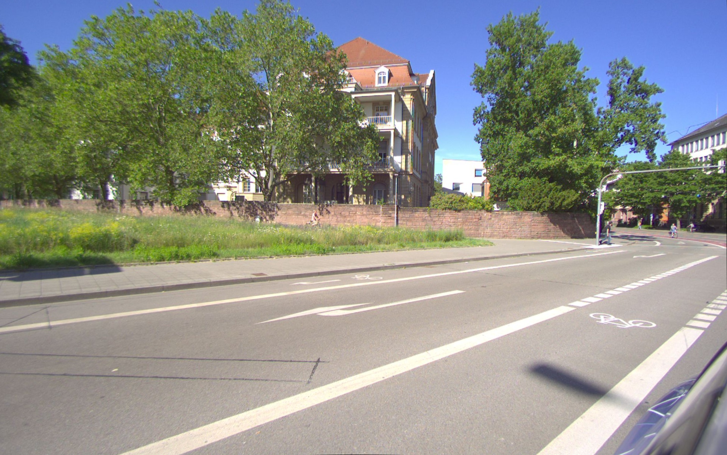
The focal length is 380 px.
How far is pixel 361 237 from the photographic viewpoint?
59.0 feet

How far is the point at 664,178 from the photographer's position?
73.8 m

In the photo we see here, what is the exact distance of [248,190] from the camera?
226ft

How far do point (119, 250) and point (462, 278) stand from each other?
10122 mm

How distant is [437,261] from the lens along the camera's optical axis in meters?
14.0

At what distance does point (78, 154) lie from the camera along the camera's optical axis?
33.7 metres

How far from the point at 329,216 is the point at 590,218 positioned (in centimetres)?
2533

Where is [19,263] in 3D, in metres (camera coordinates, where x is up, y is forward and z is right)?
(-0.92, 8.88, -8.01)

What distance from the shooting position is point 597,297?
7.84 m

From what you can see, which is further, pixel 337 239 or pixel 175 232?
pixel 337 239

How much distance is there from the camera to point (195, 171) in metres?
35.1

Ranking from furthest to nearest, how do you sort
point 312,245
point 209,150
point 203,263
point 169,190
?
1. point 169,190
2. point 209,150
3. point 312,245
4. point 203,263

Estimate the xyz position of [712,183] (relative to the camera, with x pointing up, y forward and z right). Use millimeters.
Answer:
(5835, 57929, 54465)

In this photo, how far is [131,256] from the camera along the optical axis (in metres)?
10.5

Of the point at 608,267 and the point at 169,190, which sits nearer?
the point at 608,267

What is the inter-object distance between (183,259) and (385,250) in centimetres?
820

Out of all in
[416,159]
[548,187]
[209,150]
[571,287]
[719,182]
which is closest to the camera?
[571,287]

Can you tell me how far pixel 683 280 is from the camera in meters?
10.5

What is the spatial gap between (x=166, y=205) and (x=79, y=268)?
97.0 ft

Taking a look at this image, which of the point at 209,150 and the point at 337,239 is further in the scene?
the point at 209,150

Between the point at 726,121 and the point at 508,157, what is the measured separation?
6348 centimetres

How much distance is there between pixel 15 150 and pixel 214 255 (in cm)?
3642

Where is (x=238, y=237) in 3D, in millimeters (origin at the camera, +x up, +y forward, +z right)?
(-518, 14205, -4540)
